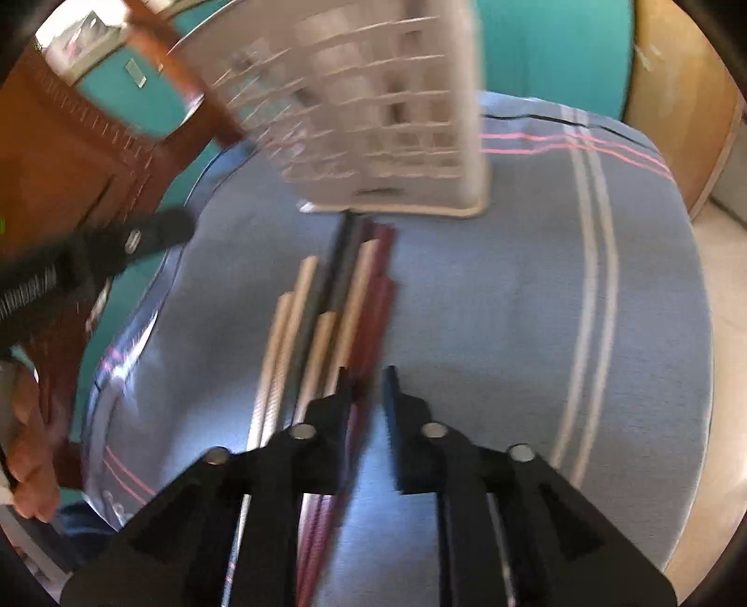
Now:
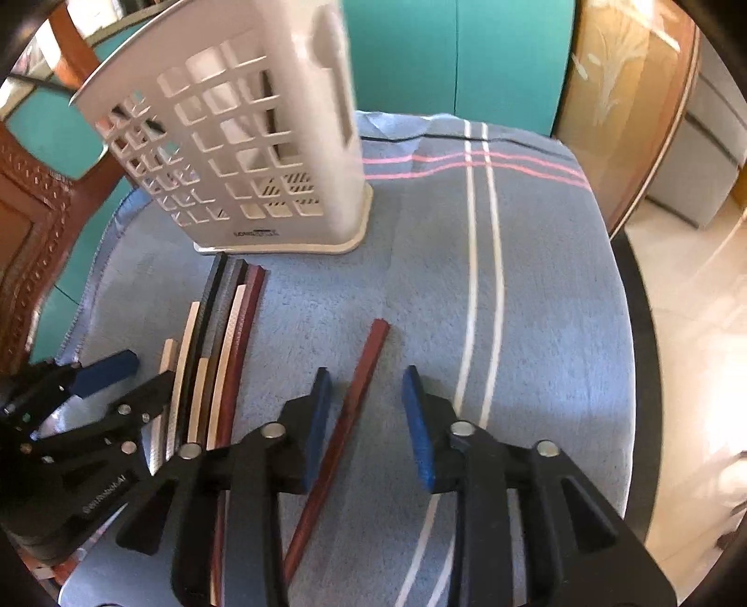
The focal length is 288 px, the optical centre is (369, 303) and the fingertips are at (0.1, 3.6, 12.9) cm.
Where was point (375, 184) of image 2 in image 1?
[490, 157]
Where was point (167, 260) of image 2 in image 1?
[268, 219]
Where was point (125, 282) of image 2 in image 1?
[218, 240]
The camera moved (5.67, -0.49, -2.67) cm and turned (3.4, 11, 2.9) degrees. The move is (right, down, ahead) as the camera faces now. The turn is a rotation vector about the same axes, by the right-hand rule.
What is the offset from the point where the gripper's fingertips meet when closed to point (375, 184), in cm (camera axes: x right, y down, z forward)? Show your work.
In image 1: (490, 157)
Lens distortion: too large to triangulate
Estimated depth ≈ 19.0 cm
Right of the camera ≈ 0.4 cm
Down from the camera ≈ -8.3 cm
Offset = (right, down, depth) − fingertips = (0.4, -8.3, 19.0) − (0.1, 3.6, 12.9) = (0.3, -11.9, 6.1) cm
Would the fingertips close on that exact spot? no
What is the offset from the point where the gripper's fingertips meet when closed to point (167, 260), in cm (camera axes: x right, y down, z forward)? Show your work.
In image 1: (268, 219)
Lens distortion: too large to triangulate
Estimated depth ≈ 18.5 cm
Right of the camera ≈ -16.1 cm
Down from the camera ≈ -3.4 cm
Offset = (right, down, depth) − fingertips = (-16.1, -3.4, 18.5) − (0.1, 3.6, 12.9) = (-16.2, -7.0, 5.6) cm
Would the fingertips close on that exact spot? no
